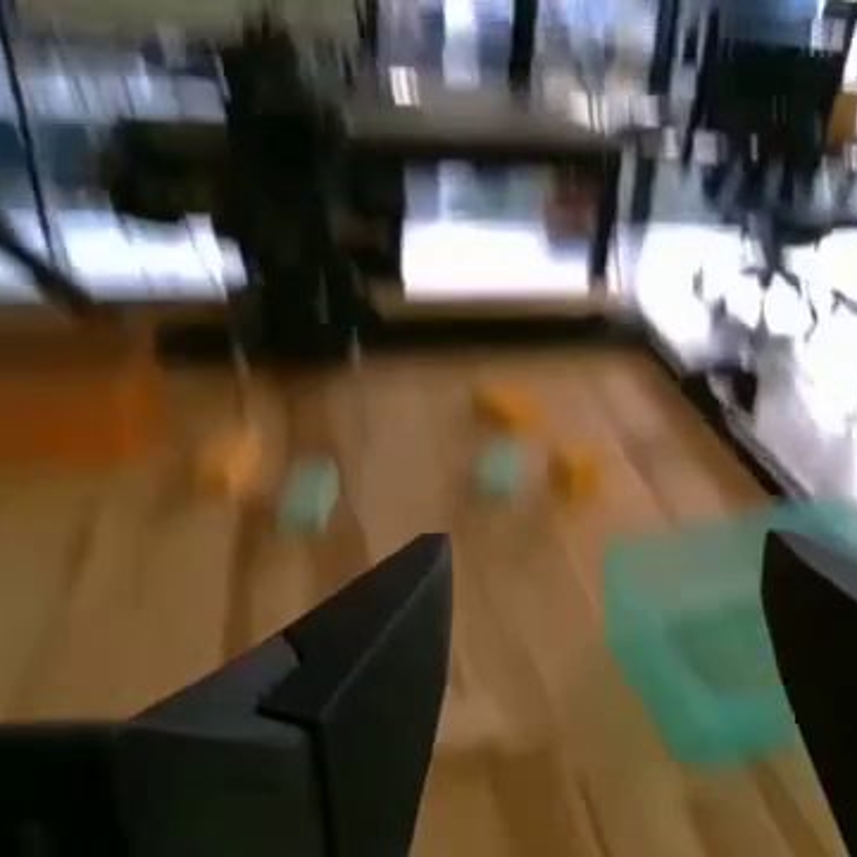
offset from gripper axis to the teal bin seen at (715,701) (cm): right by 7.0, then down by 19.2
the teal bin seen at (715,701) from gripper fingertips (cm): 28.6
